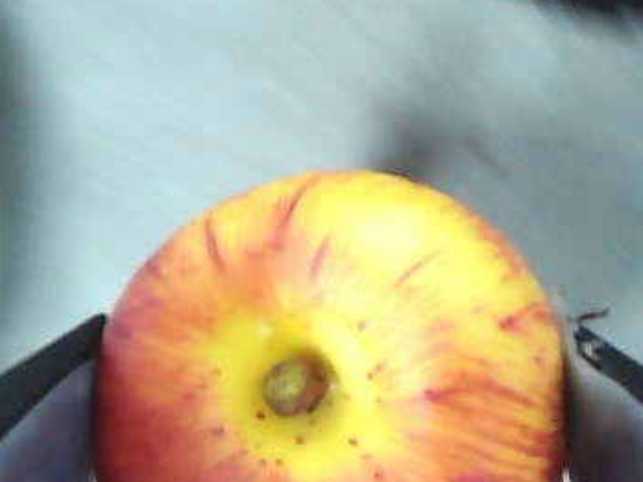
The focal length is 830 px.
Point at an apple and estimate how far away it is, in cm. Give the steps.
Pixel: (331, 373)
Edge pixels: (97, 397), (562, 397)
Apparent size = 562 - 97 = 465 px
Real size: about 6.2 cm
Distance from the camera = focal length * real size / apparent size = 830 * 6.2 / 465 = 11.1 cm
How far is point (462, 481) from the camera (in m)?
0.100
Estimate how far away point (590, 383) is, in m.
0.112
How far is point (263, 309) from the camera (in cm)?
10.8
